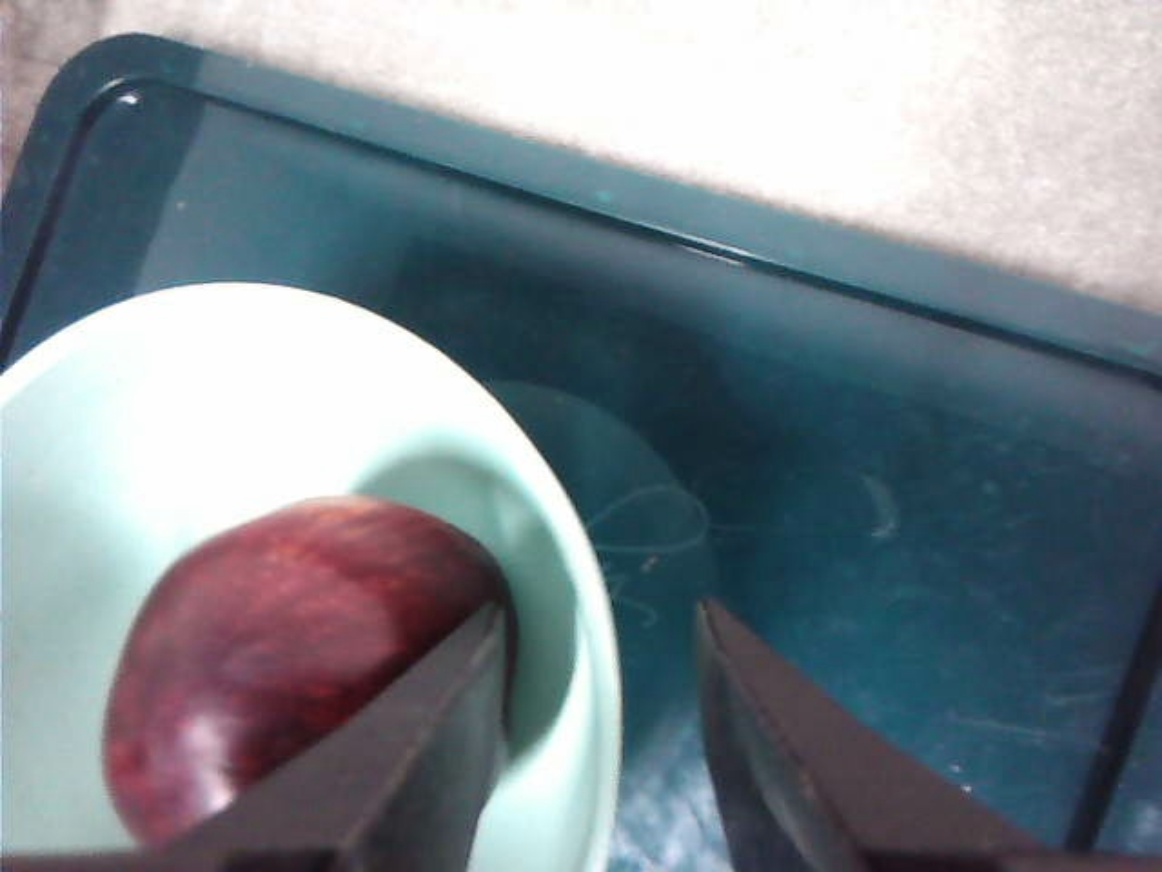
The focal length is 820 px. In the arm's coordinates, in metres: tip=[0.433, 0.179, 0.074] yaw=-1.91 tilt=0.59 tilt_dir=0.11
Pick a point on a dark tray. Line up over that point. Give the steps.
Dark tray: at (877, 444)
Going straight down, the gripper lands at: (602, 630)
Error right in the picture ≈ 0.042 m
Error up in the picture ≈ 0.032 m
Picture right, in the arm's axes = (cos(yaw), sin(yaw)) = (cos(-1.91), sin(-1.91)) = (-0.333, -0.943)
Picture up, in the arm's axes = (-sin(yaw), cos(yaw)) = (0.943, -0.333)
Move = error right * picture right + error up * picture up = 0.042 * (-0.333, -0.943) + 0.032 * (0.943, -0.333) = (0.016, -0.050) m
Target = tip + move = (0.433, 0.179) + (0.016, -0.050) = (0.449, 0.129) m
Length of the move = sqrt(0.016^2 + (-0.050)^2) = 0.052 m
Lined up before moving (within 0.02 m)? 0.052 >= 0.02, so no
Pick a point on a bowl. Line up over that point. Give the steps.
Bowl: at (187, 409)
Going straight down, the gripper lands at: (602, 630)
Error right in the picture ≈ -0.072 m
Error up in the picture ≈ 0.035 m
Picture right, in the arm's axes = (cos(yaw), sin(yaw)) = (cos(-1.91), sin(-1.91)) = (-0.333, -0.943)
Picture up, in the arm's axes = (-sin(yaw), cos(yaw)) = (0.943, -0.333)
Move = error right * picture right + error up * picture up = -0.072 * (-0.333, -0.943) + 0.035 * (0.943, -0.333) = (0.057, 0.056) m
Target = tip + move = (0.433, 0.179) + (0.057, 0.056) = (0.490, 0.235) m
Length of the move = sqrt(0.057^2 + 0.056^2) = 0.080 m
Lined up before moving (within 0.02 m)? 0.080 >= 0.02, so no
